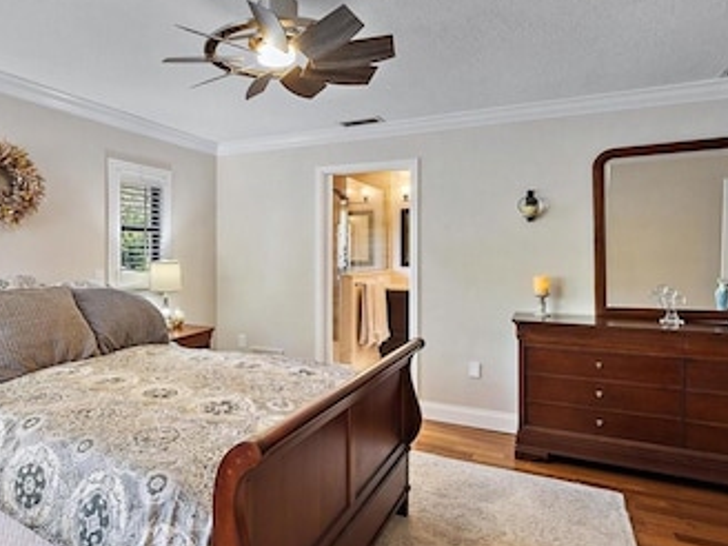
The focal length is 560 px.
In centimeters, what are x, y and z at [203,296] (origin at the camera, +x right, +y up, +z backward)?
(-162, -22, -524)

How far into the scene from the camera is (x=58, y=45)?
8.82 ft

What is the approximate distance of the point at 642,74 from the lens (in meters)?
3.88

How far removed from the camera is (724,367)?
12.3 ft

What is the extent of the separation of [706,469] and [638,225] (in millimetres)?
1600

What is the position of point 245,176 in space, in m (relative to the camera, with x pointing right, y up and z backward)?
(-1.20, 0.95, -5.28)

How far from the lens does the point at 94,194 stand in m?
3.82

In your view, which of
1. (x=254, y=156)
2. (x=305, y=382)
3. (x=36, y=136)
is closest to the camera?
(x=305, y=382)

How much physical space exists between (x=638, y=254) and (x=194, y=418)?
3527 millimetres

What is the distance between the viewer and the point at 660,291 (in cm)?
430

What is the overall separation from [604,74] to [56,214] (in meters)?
3.67

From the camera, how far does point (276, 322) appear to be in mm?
5285

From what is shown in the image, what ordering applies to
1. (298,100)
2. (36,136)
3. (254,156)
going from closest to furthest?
(36,136) → (298,100) → (254,156)

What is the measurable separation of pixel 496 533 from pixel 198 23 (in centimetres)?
289

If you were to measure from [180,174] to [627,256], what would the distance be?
3.57 m

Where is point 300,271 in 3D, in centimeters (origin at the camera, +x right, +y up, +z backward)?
(-65, 2, -518)

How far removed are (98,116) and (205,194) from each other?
1502 mm

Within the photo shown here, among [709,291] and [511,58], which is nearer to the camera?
[511,58]

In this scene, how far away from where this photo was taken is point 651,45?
3.36m

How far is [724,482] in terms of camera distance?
148 inches

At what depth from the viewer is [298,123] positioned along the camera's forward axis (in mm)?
4625

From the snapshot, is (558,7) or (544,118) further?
(544,118)

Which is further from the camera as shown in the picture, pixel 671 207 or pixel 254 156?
pixel 254 156
